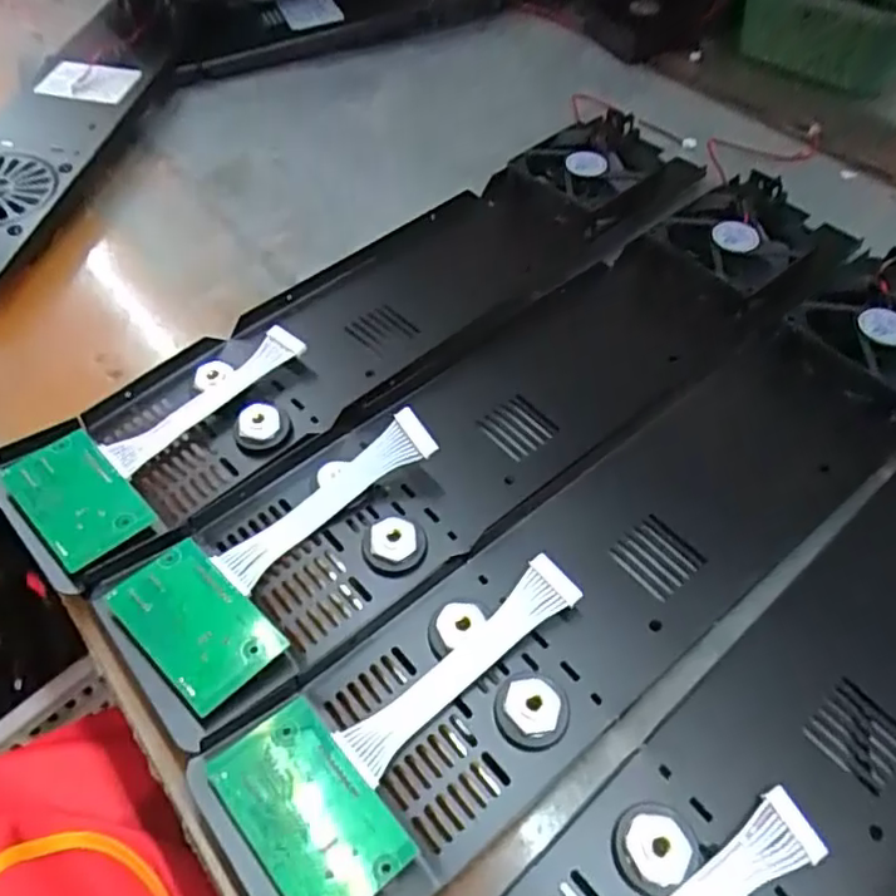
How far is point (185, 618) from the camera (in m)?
0.312
